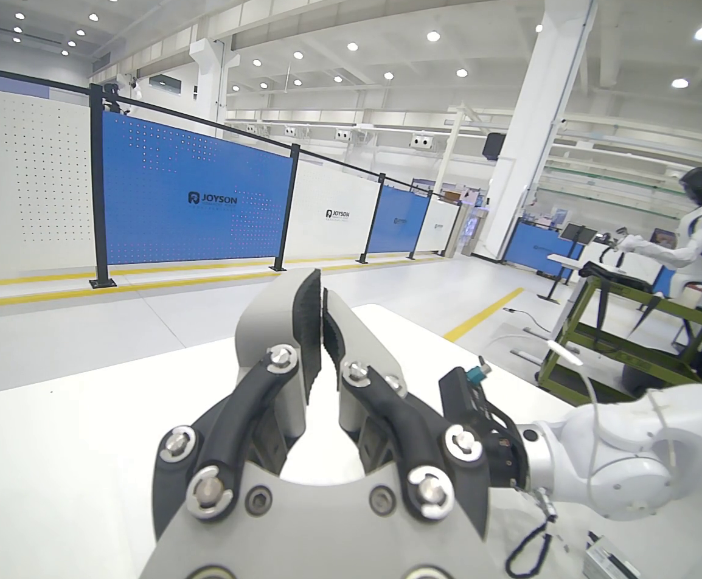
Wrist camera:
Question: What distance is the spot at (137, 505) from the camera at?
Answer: Approximately 24.9 centimeters.

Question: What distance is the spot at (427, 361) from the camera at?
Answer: Approximately 66.5 centimeters.

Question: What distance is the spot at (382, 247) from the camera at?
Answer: Approximately 422.2 centimeters.

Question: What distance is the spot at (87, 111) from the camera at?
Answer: Approximately 139.8 centimeters.

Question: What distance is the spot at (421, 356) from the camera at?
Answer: Approximately 67.9 centimeters.

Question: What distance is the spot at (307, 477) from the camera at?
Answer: Approximately 32.8 centimeters.

